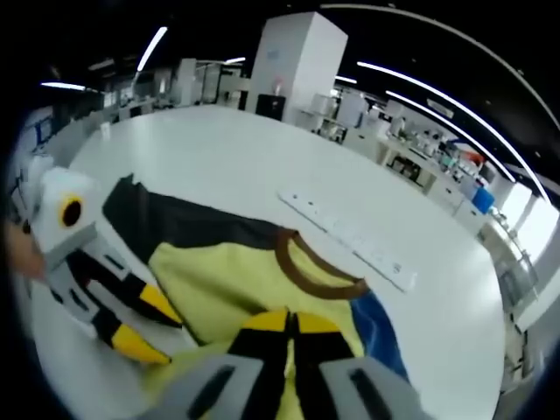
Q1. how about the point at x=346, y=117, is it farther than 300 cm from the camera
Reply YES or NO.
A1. NO.

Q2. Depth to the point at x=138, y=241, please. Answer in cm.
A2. 19.9 cm.

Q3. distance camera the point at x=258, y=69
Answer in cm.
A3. 212.2 cm.

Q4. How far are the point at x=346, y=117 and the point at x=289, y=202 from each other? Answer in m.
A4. 2.129 m.

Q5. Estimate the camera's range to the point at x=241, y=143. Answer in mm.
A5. 563 mm.

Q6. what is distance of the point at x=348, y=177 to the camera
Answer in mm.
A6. 530 mm.

